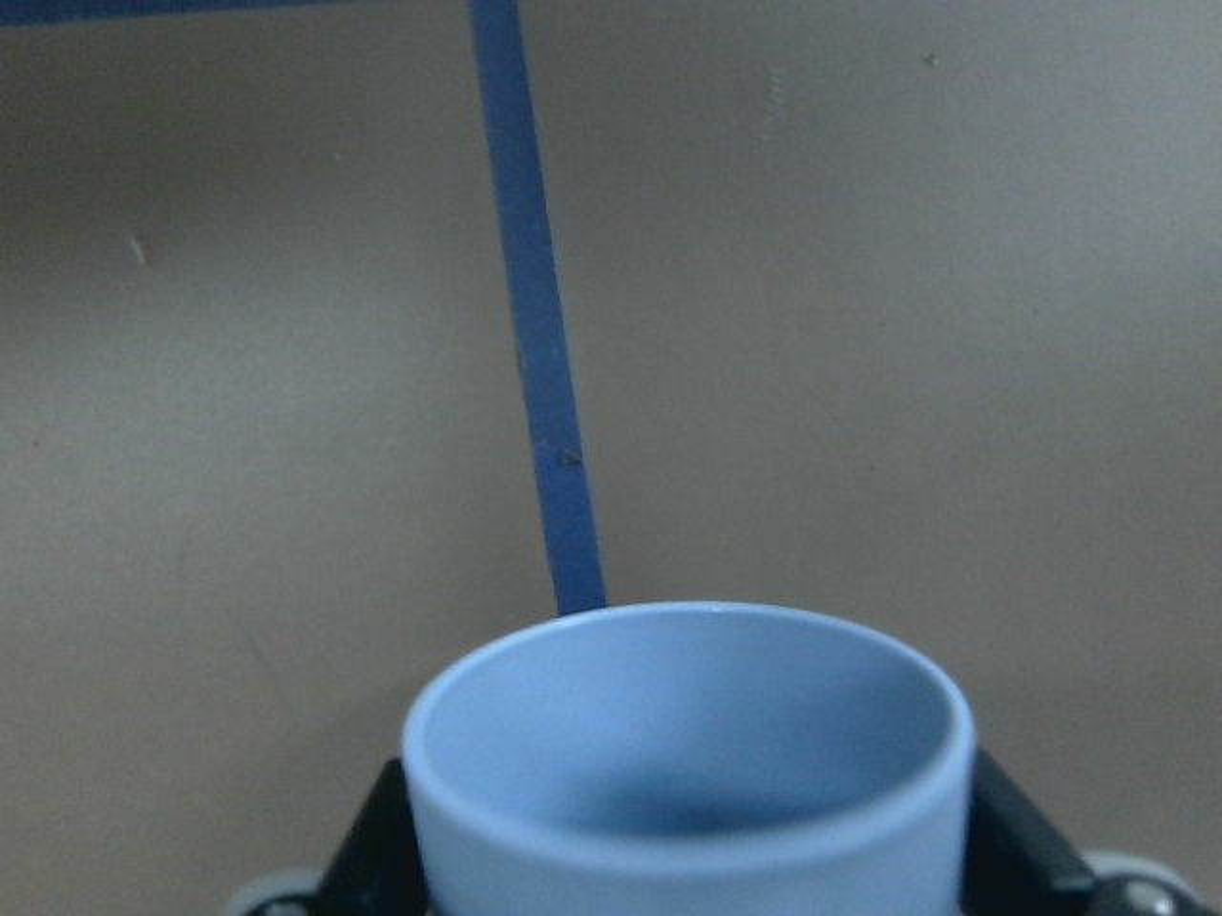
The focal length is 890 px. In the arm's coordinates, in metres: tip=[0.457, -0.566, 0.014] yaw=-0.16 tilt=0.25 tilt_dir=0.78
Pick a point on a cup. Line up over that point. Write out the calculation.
Cup: at (690, 758)
Spot straight below the gripper: (681, 779)
Gap right in the picture: about 0.002 m
Gap up in the picture: about 0.003 m
Picture right, in the arm's axes = (cos(yaw), sin(yaw)) = (cos(-0.16), sin(-0.16)) = (0.987, -0.159)
Picture up, in the arm's axes = (-sin(yaw), cos(yaw)) = (0.159, 0.987)
Move = gap right * picture right + gap up * picture up = 0.002 * (0.987, -0.159) + 0.003 * (0.159, 0.987) = (0.002, 0.003) m
Target = tip + move = (0.457, -0.566) + (0.002, 0.003) = (0.459, -0.563) m
Length of the move = sqrt(0.002^2 + 0.003^2) = 0.004 m
Lined up to begin with (within 0.02 m)? 0.004 < 0.02, so yes
